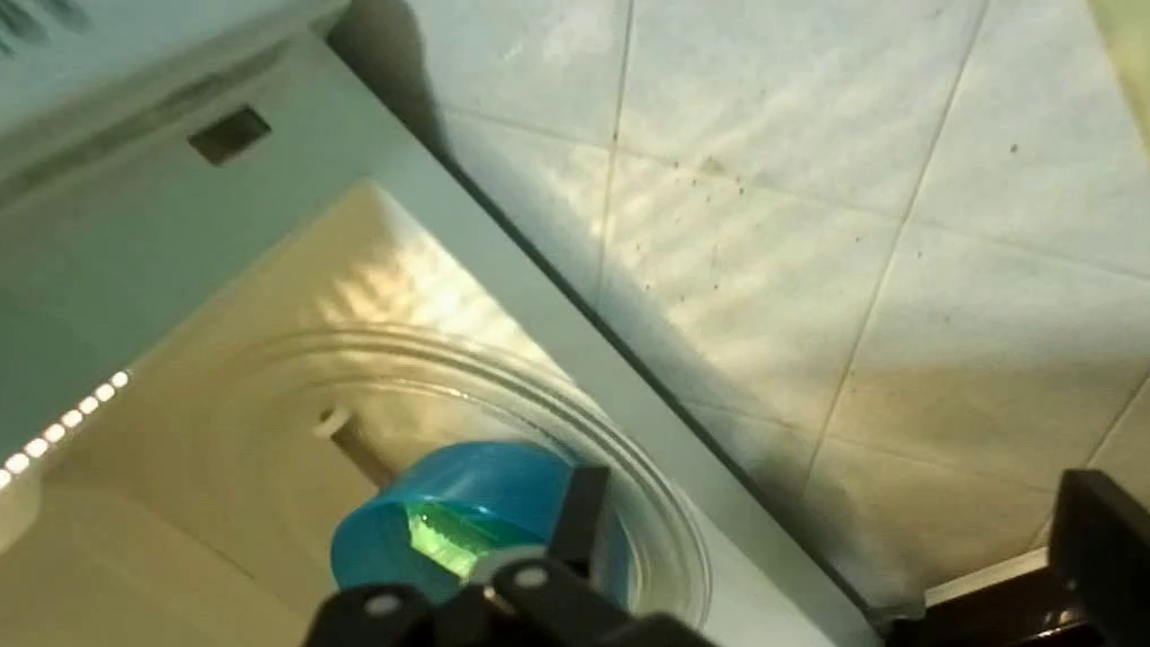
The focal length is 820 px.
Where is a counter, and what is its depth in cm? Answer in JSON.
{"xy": [993, 338], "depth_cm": 31.7}
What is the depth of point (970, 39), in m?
0.25
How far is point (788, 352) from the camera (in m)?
0.34
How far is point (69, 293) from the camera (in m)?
0.19
